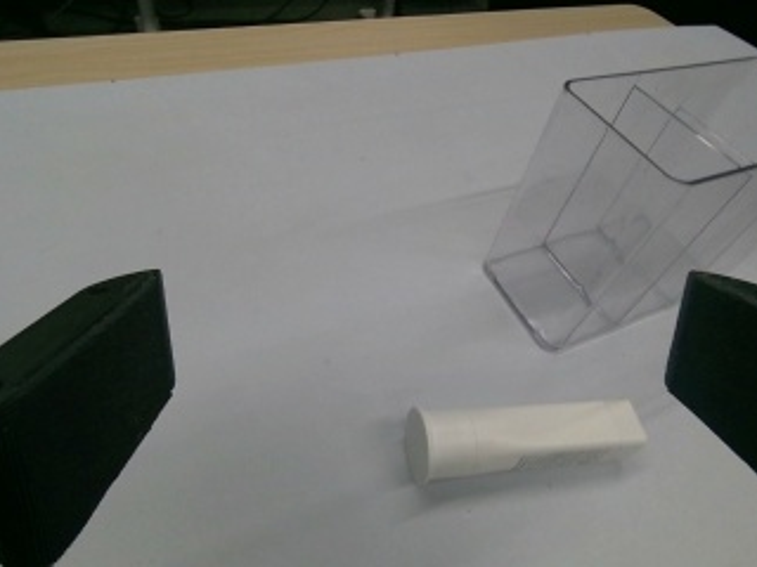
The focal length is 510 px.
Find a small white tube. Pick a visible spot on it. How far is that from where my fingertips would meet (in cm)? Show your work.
Where the fingertips would meet: pixel (432, 313), depth ~ 11.2 cm
Small white tube: pixel (523, 438), depth ~ 18.2 cm
Forward = object depth - fingertip depth = 18.2 - 11.2 = 7.0 cm
Right of the fingertips ~ 3.9 cm
Down from the fingertips ~ 4.9 cm
Total distance = sqrt(forward**2 + right**2 + down**2) = sqrt(7.0**2 + 3.9**2 + 4.9**2) = 9.4 cm
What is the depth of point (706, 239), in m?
0.206
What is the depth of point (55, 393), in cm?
6.1
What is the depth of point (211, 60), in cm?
37.5
